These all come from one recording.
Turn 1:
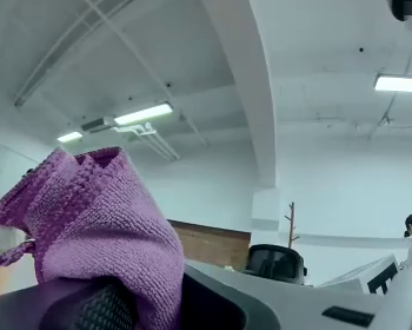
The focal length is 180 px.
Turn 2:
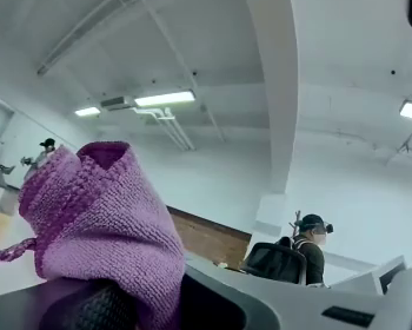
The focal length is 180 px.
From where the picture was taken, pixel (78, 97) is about four hundred fifty centimetres away.
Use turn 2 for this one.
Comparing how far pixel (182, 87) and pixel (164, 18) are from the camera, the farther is pixel (182, 87).
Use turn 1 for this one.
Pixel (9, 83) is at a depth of two hundred sixty-three centimetres.
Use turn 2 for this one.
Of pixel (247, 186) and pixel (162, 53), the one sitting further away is pixel (247, 186).
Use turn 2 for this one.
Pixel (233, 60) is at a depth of two hundred fifty centimetres.
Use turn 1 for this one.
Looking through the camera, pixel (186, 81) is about two hundred seventy-nine centimetres away.
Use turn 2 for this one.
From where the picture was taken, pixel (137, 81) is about three hundred thirty-nine centimetres away.
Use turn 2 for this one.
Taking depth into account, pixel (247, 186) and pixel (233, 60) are two hundred fourteen centimetres apart.
